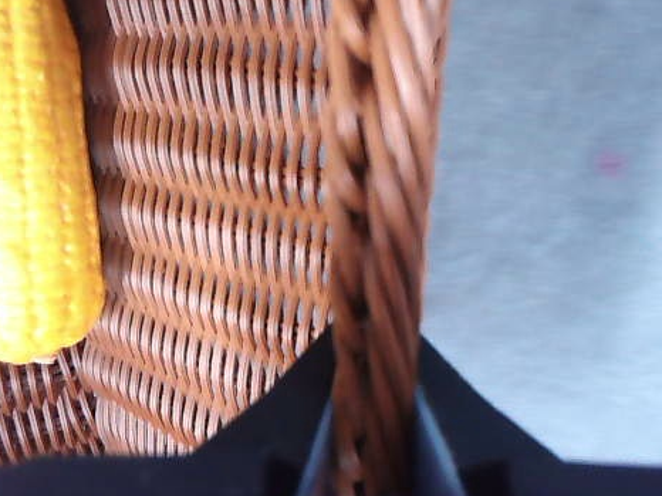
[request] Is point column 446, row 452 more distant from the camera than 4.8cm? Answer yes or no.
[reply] yes
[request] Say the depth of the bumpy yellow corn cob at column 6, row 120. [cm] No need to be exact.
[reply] approximately 20cm
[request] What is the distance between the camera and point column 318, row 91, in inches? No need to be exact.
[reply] approximately 6in
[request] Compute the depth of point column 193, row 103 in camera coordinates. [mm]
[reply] approximately 187mm
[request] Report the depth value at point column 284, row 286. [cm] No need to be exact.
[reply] approximately 18cm
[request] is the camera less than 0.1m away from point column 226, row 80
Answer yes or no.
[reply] no
